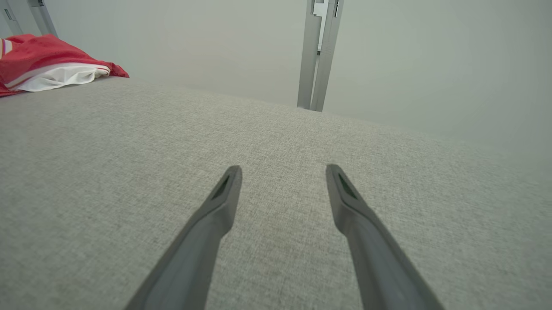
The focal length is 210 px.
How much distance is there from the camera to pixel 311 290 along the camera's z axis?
0.324ft

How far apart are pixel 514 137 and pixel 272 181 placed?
61.8cm

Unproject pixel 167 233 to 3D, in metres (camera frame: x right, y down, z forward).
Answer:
(-0.060, 0.044, 0.118)

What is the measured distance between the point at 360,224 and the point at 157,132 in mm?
200

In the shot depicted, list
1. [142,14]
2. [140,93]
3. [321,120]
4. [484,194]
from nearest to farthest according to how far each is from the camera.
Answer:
[484,194] < [321,120] < [140,93] < [142,14]

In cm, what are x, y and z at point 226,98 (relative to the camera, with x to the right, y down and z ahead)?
(-6.9, -7.8, 29.9)

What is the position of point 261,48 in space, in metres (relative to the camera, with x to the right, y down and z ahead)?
(-0.038, -0.282, 0.562)

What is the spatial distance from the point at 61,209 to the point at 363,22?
55.7 centimetres

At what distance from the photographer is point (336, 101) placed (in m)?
0.561

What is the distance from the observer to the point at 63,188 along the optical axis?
5.51 inches

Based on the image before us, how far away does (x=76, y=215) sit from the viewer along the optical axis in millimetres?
123

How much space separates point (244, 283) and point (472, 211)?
0.160 meters

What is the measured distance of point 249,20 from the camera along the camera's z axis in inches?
21.11

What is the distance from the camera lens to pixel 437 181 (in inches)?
6.67

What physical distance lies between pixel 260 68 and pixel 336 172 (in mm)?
557

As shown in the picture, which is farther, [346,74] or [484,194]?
[346,74]

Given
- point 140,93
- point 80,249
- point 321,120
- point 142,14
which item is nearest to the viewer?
point 80,249

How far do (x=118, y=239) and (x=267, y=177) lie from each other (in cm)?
9.6

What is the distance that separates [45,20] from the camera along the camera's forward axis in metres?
0.736

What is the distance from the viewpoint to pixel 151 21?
0.626 meters

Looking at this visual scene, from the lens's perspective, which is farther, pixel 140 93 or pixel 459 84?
pixel 459 84

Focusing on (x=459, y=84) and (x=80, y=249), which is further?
(x=459, y=84)

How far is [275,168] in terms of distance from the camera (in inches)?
6.58
